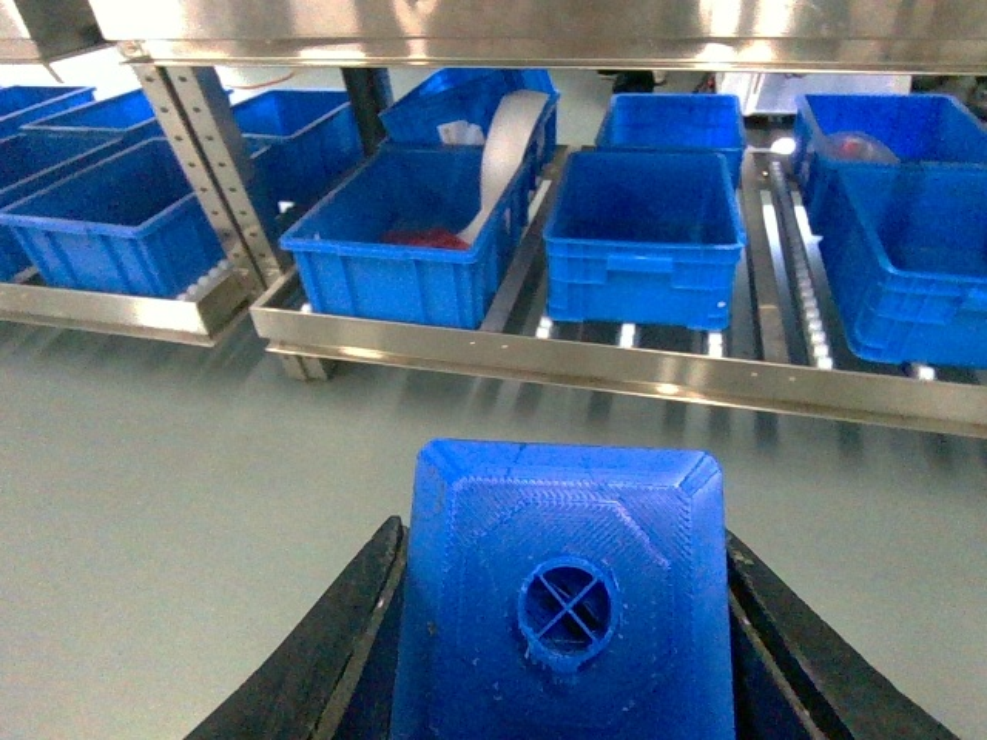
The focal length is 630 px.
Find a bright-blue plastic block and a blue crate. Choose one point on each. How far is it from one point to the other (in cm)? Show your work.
Bright-blue plastic block: at (563, 615), depth ≈ 7.7 cm
Blue crate: at (633, 265), depth ≈ 102.8 cm
Gap across the image ≈ 30.0 cm
Depth gap = 102.8 - 7.7 = 95.1 cm
Total distance = sqrt(gap across the image^2 + depth gap^2) = sqrt(30.0^2 + 95.1^2) = 99.7 cm
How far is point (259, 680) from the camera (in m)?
0.07
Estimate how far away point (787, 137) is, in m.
1.94
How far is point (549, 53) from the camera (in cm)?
71.2
